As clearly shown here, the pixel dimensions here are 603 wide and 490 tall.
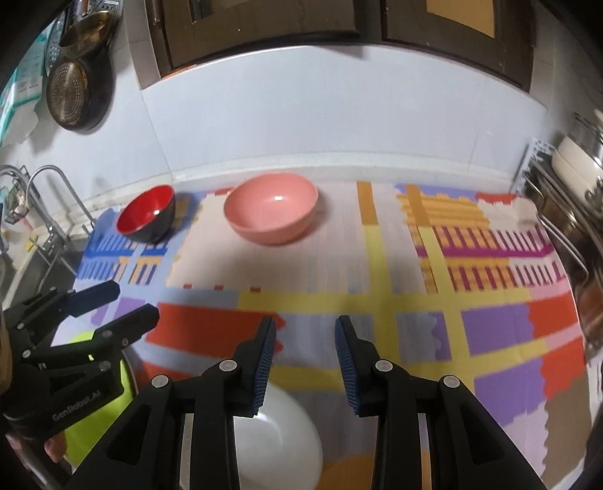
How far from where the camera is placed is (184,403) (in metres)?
0.06

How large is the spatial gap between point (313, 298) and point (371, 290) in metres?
0.07

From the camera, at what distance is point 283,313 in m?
0.24

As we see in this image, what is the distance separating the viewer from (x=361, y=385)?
7.0 centimetres

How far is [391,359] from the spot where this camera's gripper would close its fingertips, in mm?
125

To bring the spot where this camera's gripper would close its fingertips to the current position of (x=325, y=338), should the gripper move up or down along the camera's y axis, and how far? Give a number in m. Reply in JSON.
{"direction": "down", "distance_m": 0.042}

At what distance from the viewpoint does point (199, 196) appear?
0.38 metres

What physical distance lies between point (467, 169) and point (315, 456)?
475 millimetres

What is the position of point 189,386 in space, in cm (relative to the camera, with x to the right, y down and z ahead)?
(-4.1, 4.6, 6.7)

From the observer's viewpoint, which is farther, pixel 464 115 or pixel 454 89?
pixel 464 115

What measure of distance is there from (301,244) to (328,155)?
0.16 m

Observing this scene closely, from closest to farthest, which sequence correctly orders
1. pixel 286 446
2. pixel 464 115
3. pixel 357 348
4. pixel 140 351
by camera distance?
pixel 357 348 → pixel 286 446 → pixel 140 351 → pixel 464 115

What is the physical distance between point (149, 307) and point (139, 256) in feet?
0.85

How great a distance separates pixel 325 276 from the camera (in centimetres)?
26.8

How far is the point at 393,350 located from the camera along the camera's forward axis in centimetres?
20.6

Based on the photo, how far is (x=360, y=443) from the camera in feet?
0.50

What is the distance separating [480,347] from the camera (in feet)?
0.62

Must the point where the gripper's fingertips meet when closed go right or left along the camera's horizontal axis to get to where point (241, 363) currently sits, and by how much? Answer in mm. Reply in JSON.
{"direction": "left", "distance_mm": 25}

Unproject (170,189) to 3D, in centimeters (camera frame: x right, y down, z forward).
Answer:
(-21.9, -11.3, 32.0)

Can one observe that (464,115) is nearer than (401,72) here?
No

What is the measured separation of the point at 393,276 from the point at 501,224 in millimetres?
260

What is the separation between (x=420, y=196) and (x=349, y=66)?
232mm

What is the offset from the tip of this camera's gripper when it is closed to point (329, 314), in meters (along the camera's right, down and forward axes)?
(0.024, 0.022, 0.108)

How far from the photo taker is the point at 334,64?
230 mm

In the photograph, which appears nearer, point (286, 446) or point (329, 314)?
point (286, 446)

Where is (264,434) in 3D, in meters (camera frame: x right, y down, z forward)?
(-0.037, 0.157, 0.163)

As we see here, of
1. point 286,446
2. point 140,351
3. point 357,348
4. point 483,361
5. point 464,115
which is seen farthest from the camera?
point 464,115
